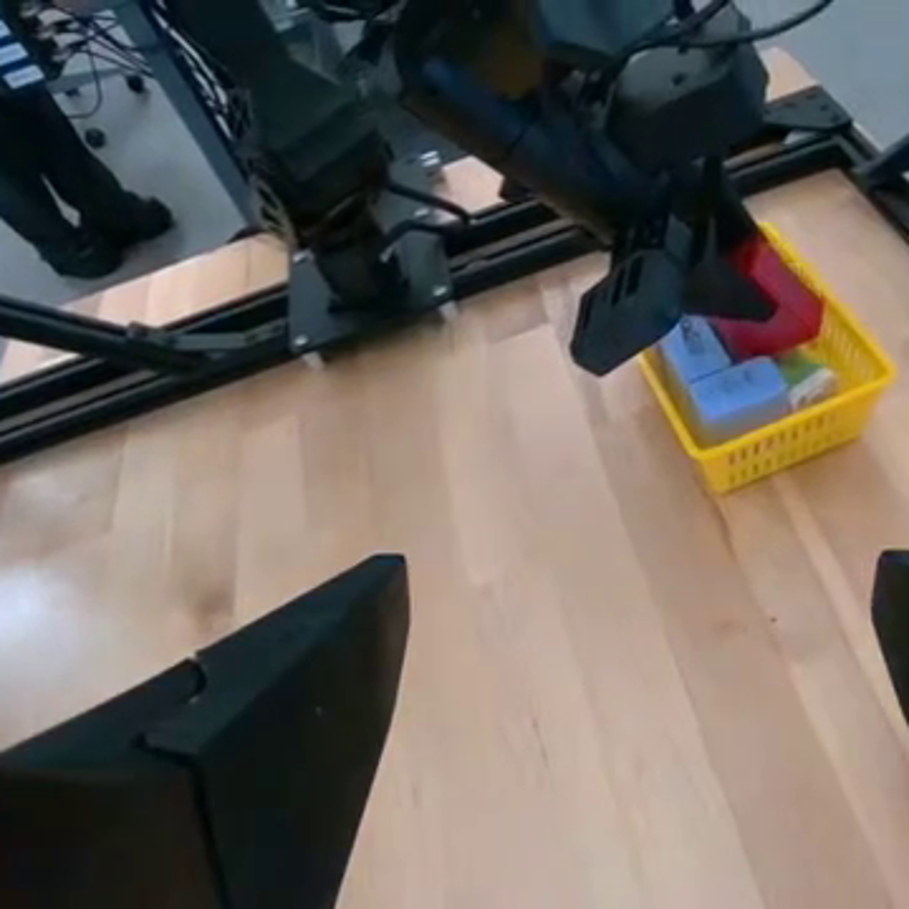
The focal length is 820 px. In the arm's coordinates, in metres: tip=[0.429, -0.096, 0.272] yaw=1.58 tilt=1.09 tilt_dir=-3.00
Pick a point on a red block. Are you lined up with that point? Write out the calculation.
Red block: at (756, 339)
Spot straight below the gripper: below the picture
Error right in the picture ≈ 0.035 m
Error up in the picture ≈ 0.271 m
Picture right, in the arm's axes = (cos(yaw), sin(yaw)) = (cos(1.58), sin(1.58)) = (-0.009, 1.000)
Picture up, in the arm's axes = (-sin(yaw), cos(yaw)) = (-1.000, -0.009)
Move = error right · picture right + error up · picture up = 0.035 · (-0.009, 1.000) + 0.271 · (-1.000, -0.009) = (-0.271, 0.033) m
New position = tip + move = (0.429, -0.096) + (-0.271, 0.033) = (0.158, -0.063) m
Distance to move = √((-0.271)² + 0.033²) = 0.273 m
Lined up (within 0.02 m)? 0.273 ≥ 0.02, so no
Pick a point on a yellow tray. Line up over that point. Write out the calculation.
Yellow tray: at (821, 427)
Spot straight below the gripper: below the picture
Error right in the picture ≈ 0.061 m
Error up in the picture ≈ 0.228 m
Picture right, in the arm's axes = (cos(yaw), sin(yaw)) = (cos(1.58), sin(1.58)) = (-0.009, 1.000)
Picture up, in the arm's axes = (-sin(yaw), cos(yaw)) = (-1.000, -0.009)
Move = error right · picture right + error up · picture up = 0.061 · (-0.009, 1.000) + 0.228 · (-1.000, -0.009) = (-0.229, 0.059) m
New position = tip + move = (0.429, -0.096) + (-0.229, 0.059) = (0.200, -0.037) m
Distance to move = √((-0.229)² + 0.059²) = 0.236 m
Already lined up (within 0.02 m)? 0.236 ≥ 0.02, so no
